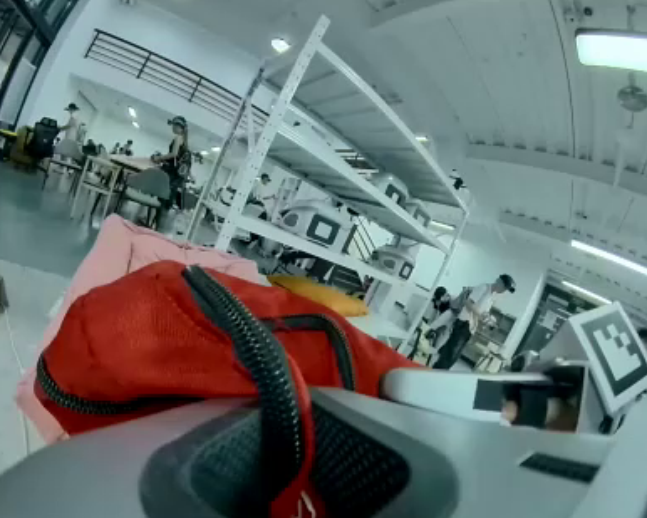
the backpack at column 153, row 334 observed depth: 10 cm.
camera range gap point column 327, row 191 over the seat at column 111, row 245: 118 cm.
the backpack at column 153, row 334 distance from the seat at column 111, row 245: 84 cm.
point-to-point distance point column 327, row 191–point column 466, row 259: 409 cm.
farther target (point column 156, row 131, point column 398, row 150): Point column 156, row 131.
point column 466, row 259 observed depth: 478 cm.
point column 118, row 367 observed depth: 9 cm.
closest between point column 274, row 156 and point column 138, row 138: Point column 274, row 156.
